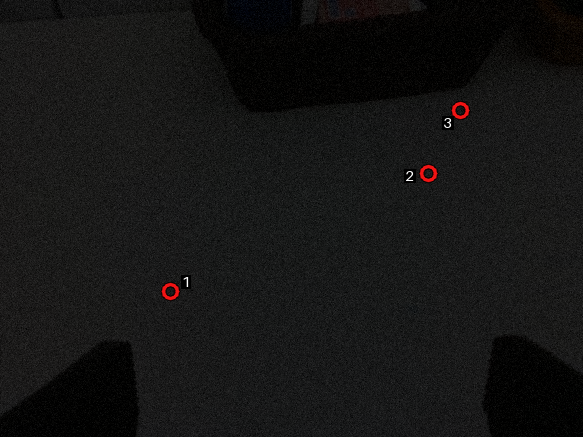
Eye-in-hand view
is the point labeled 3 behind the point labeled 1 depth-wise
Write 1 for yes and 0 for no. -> 1
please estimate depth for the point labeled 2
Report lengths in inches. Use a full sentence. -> The point labeled 2 sits 18.6 inches from the camera.
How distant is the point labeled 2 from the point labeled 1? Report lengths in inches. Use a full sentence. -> The vector from the point labeled 1 to the point labeled 2 has a length of 9.2 inches.
